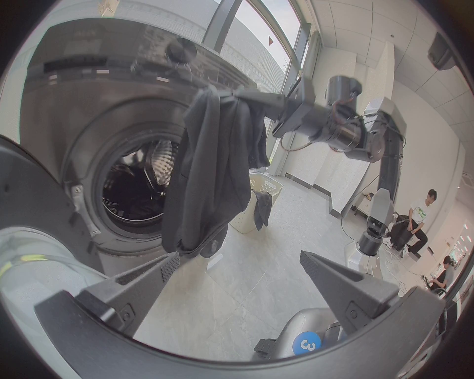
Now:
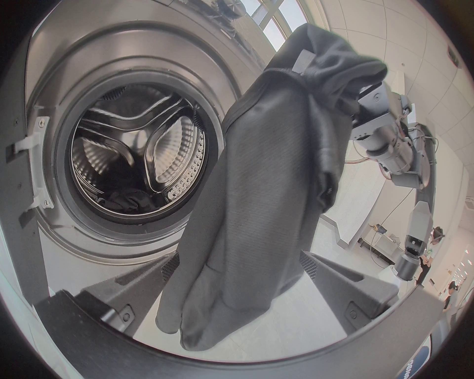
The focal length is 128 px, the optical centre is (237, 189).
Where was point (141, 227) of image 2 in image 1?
[157, 226]
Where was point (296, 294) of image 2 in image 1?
[286, 261]
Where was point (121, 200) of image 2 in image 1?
[138, 210]
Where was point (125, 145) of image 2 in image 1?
[127, 165]
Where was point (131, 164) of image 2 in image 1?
[135, 177]
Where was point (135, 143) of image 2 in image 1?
[135, 161]
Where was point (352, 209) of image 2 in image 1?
[344, 179]
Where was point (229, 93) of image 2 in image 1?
hidden
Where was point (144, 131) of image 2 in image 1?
[140, 149]
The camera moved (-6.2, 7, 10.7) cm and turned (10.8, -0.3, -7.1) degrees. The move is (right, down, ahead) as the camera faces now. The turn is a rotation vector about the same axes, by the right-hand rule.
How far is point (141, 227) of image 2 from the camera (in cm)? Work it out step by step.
In image 1: (157, 226)
Lens distortion: too large to triangulate
Estimated depth ≈ 24.4 cm
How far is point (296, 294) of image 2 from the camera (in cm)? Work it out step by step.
In image 1: (286, 261)
Lens distortion: too large to triangulate
Estimated depth ≈ 53.7 cm
